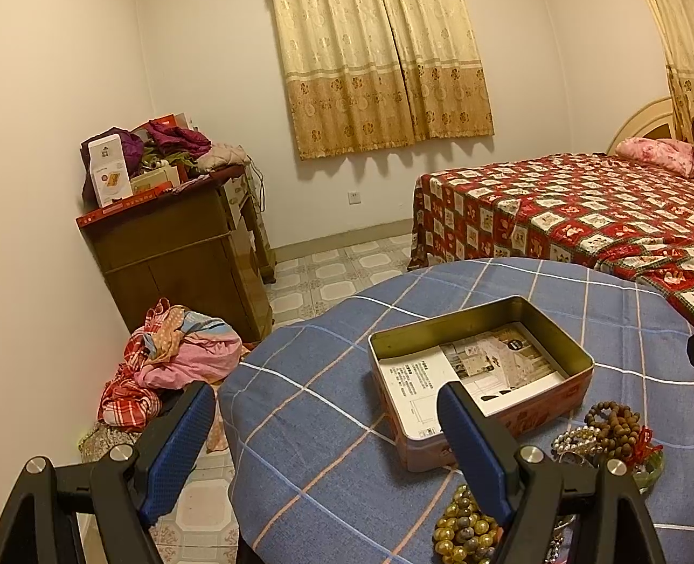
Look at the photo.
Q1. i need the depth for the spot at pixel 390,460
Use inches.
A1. The camera is 10.1 inches from the spot at pixel 390,460.

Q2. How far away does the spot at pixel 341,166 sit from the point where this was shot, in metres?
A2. Roughly 2.272 metres.

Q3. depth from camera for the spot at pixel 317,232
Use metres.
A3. Maybe 2.451 metres.

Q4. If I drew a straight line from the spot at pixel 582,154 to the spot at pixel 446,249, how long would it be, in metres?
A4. About 1.350 metres, straight-line.

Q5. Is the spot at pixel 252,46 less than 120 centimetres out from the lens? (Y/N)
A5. N

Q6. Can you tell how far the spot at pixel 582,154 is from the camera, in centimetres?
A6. I'd estimate 165.9 centimetres.

